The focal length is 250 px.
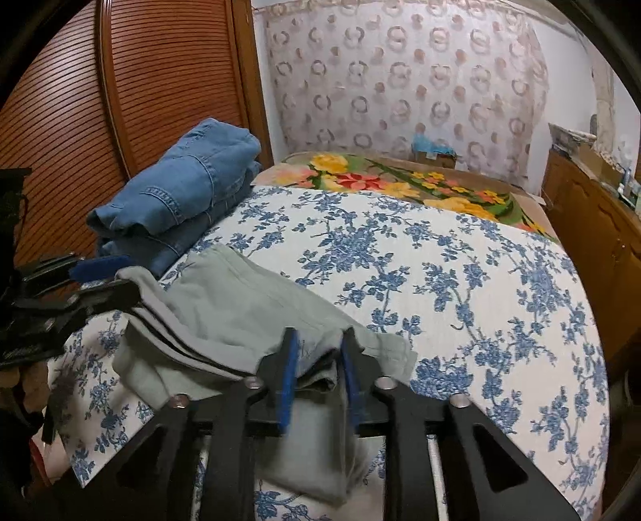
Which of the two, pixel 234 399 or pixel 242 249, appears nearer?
pixel 234 399

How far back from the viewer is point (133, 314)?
0.12 metres

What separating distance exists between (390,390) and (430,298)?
13.9cm

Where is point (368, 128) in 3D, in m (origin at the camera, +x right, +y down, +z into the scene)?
(0.379, -1.108, 1.664)

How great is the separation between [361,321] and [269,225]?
6.81 inches

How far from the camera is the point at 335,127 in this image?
1.76m

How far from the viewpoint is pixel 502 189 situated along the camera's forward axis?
93.3 centimetres

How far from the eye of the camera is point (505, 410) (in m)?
0.11

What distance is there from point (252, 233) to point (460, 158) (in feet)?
6.04

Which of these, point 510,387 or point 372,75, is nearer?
point 510,387

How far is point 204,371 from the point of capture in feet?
0.41

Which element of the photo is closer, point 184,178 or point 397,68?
point 184,178

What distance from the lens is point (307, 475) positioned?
89 mm

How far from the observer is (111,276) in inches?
5.74

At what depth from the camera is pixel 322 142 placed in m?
1.89

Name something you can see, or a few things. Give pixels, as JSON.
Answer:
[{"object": "slatted wardrobe", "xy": [120, 100]}]

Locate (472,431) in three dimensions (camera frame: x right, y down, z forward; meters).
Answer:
(0.043, 0.044, 0.049)

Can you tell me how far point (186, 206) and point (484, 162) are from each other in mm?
1959
